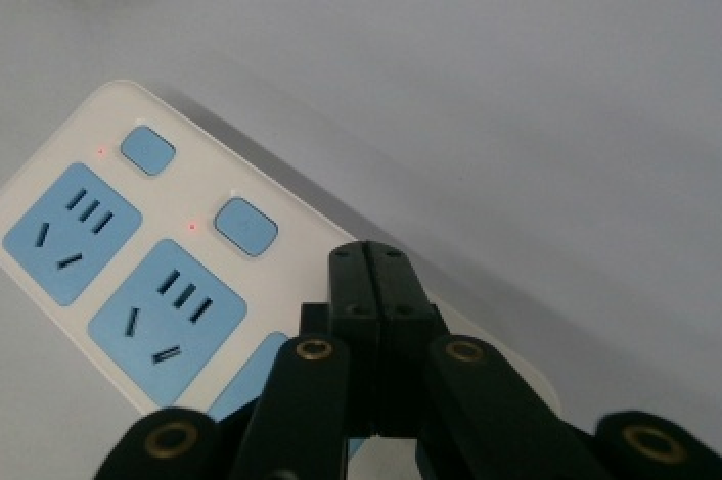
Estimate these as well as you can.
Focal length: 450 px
[request] teleop here, will the blue switch button located at (242,221) fit between the pads at 0.9 inches open? Yes or no?
[reply] Yes
[request] What's the depth of the blue switch button located at (242,221) in this frame (inches)?
[reply] 4.8 inches
